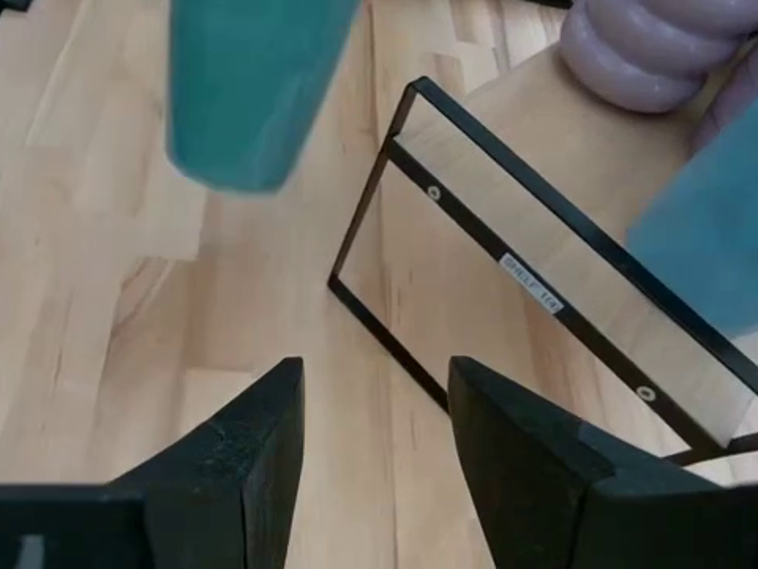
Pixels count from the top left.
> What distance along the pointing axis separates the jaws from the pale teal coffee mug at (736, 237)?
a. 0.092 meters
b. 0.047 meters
a
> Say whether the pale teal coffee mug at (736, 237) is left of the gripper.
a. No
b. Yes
a
